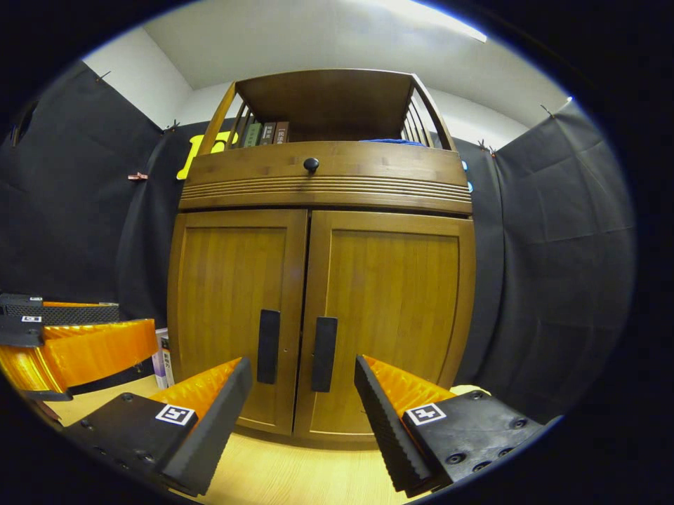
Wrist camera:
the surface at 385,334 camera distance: 32.2 cm.
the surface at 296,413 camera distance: 31.3 cm.
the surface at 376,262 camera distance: 33.8 cm.
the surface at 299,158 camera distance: 37.8 cm.
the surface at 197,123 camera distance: 87.5 cm.
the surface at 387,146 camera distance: 37.5 cm.
